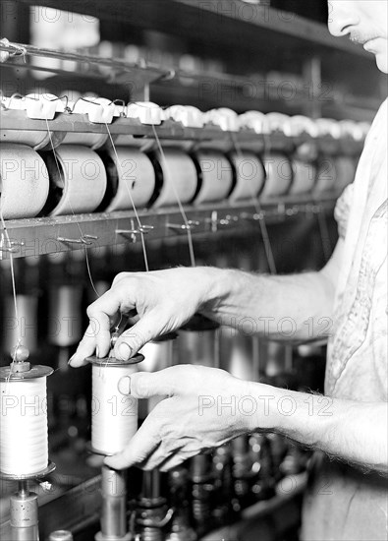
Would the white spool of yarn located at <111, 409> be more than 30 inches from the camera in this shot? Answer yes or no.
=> Yes.
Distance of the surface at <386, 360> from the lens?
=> Roughly 128.8 centimeters.
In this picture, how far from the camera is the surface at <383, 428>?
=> Maybe 119.1 centimeters.
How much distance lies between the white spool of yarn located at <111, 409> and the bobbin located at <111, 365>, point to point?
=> My estimate is 6.9 centimeters.
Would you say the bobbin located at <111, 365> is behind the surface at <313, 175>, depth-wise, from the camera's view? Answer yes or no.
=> No.
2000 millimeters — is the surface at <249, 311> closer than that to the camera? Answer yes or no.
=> Yes.
